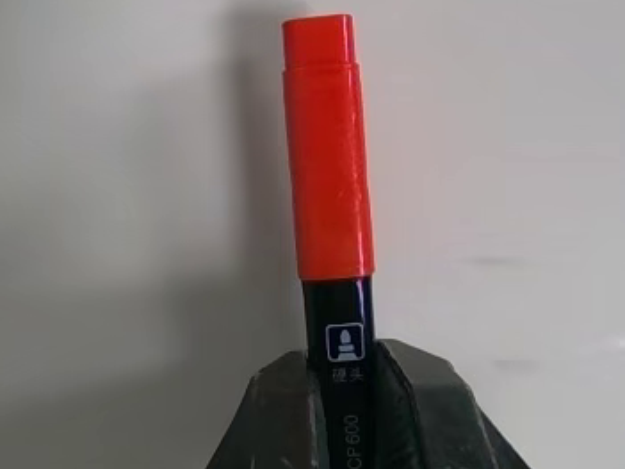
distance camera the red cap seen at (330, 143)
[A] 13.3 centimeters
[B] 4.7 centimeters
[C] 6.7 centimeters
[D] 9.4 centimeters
[D]
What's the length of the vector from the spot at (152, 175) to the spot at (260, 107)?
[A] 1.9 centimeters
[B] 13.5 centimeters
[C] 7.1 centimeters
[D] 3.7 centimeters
[A]
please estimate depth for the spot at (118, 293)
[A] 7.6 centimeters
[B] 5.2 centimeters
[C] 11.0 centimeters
[C]
